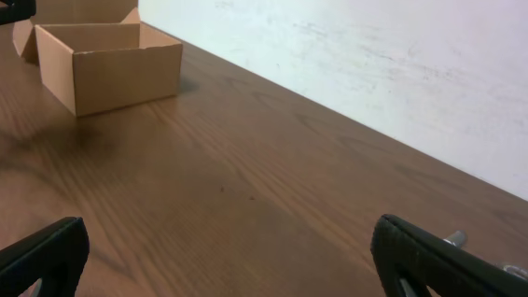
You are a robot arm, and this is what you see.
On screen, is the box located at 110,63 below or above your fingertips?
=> Above
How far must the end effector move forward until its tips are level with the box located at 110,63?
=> 14.4 inches
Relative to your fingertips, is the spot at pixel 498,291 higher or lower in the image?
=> Lower
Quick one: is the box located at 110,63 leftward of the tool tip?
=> Yes
